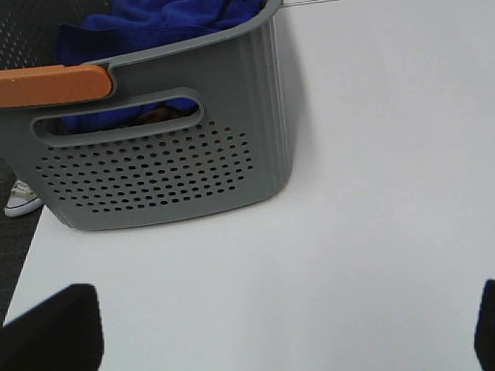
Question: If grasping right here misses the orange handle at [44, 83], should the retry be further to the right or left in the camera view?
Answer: Left

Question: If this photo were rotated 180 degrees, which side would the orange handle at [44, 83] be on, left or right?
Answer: Right

